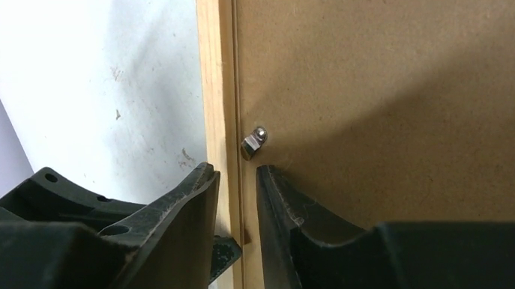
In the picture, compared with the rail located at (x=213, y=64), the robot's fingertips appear lower.
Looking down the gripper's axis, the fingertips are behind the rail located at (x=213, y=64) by 0.04 m.
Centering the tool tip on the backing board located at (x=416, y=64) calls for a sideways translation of 0.05 m to the right.
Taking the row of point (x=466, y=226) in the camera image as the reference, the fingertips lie above it.
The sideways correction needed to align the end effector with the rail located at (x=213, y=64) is 0.01 m to the left.
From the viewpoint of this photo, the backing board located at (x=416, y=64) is 0.10 m away.
